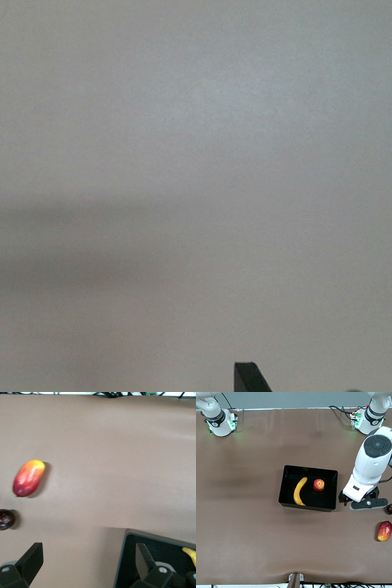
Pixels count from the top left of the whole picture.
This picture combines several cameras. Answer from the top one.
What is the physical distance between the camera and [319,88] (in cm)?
61.5

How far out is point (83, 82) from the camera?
59.2 centimetres

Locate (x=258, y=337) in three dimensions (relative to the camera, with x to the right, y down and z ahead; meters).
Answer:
(0.093, 0.215, 0.653)

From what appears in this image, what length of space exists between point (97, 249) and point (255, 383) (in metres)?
0.52

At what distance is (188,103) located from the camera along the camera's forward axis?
60.6 centimetres

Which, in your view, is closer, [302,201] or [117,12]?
[117,12]

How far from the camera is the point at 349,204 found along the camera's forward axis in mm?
637

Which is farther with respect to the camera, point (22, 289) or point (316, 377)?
point (316, 377)

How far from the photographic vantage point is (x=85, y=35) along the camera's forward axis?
58.5cm

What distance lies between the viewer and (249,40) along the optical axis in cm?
60.1

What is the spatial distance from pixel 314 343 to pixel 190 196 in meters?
0.29

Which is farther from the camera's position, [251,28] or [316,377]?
[316,377]

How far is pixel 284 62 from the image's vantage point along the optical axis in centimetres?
60.7

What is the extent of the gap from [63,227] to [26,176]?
92 millimetres

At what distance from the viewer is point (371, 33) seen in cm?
61.0

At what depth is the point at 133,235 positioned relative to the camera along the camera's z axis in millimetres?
623

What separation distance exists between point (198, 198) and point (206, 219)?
3.3cm

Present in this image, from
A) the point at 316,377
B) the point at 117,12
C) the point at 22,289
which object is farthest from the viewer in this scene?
the point at 316,377

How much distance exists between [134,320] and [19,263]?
0.20 m

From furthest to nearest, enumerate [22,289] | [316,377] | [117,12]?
1. [316,377]
2. [22,289]
3. [117,12]

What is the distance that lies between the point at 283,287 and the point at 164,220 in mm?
201

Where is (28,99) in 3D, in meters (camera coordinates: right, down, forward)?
(-0.241, -0.139, 0.590)

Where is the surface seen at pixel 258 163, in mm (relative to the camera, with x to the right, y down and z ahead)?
(85, -45, 622)
